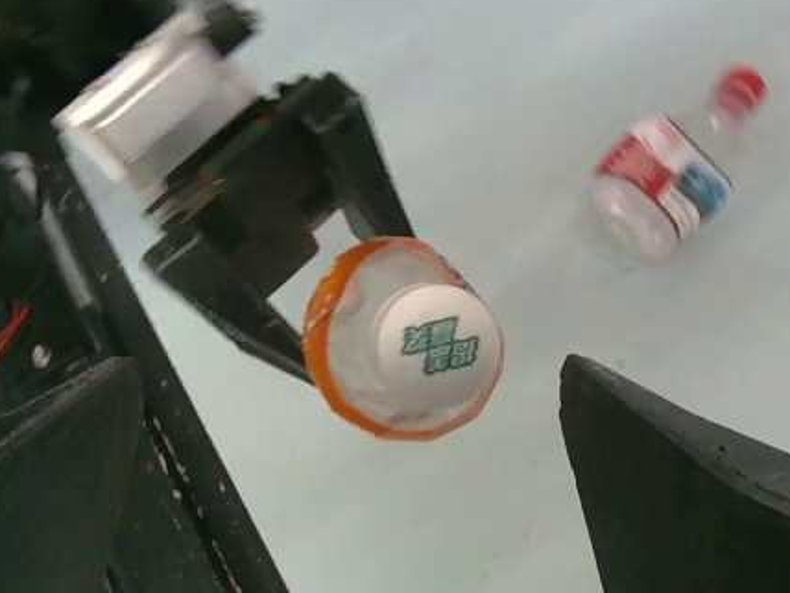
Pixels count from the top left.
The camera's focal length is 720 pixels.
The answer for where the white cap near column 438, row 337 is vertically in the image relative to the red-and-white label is down.
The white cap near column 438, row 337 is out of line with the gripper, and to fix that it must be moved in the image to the left.
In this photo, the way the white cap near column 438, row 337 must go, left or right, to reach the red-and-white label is right.
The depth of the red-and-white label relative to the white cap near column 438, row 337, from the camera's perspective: farther.
